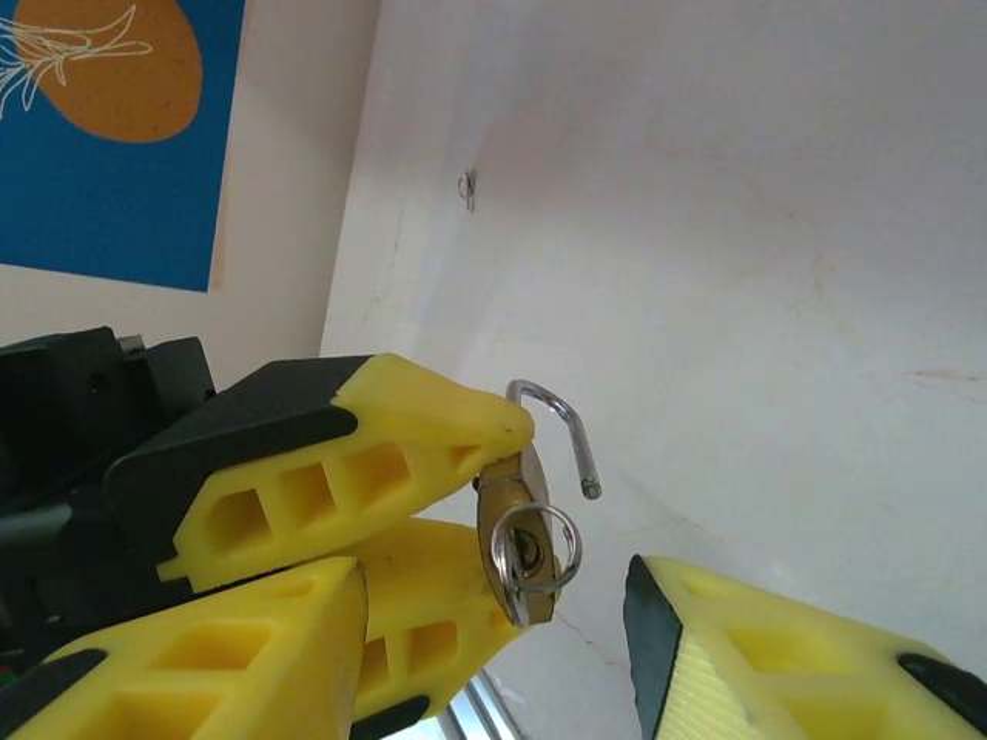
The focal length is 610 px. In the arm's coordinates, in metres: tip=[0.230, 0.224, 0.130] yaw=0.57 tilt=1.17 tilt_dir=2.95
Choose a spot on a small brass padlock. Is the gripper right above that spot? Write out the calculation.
Small brass padlock: pixel (508, 517)
Going straight down, the gripper lands at: (906, 556)
Gap right in the picture: about -0.010 m
Gap up in the picture: about 0.011 m
Picture right, in the arm's axes = (cos(yaw), sin(yaw)) = (cos(0.57), sin(0.57)) = (0.842, 0.540)
Picture up, in the arm's axes = (-sin(yaw), cos(yaw)) = (-0.540, 0.842)
Move = gap right * picture right + gap up * picture up = -0.010 * (0.842, 0.540) + 0.011 * (-0.540, 0.842) = (-0.014, 0.004) m
Goal = tip + move = (0.230, 0.224) + (-0.014, 0.004) = (0.216, 0.228) m
Distance to move = sqrt((-0.014)^2 + 0.004^2) = 0.015 m
Lined up (within 0.02 m)? 0.015 < 0.02, so yes
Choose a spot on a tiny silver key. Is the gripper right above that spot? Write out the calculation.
Tiny silver key: pixel (520, 589)
Going straight down, the gripper lands at: (906, 556)
Gap right in the picture: about -0.012 m
Gap up in the picture: about -0.003 m
Picture right, in the arm's axes = (cos(yaw), sin(yaw)) = (cos(0.57), sin(0.57)) = (0.842, 0.540)
Picture up, in the arm's axes = (-sin(yaw), cos(yaw)) = (-0.540, 0.842)
Move = gap right * picture right + gap up * picture up = -0.012 * (0.842, 0.540) + (-0.003) * (-0.540, 0.842) = (-0.008, -0.009) m
Goal = tip + move = (0.230, 0.224) + (-0.008, -0.009) = (0.222, 0.215) m
Distance to move = sqrt((-0.008)^2 + (-0.009)^2) = 0.012 m
Lined up (within 0.02 m)? 0.012 < 0.02, so yes
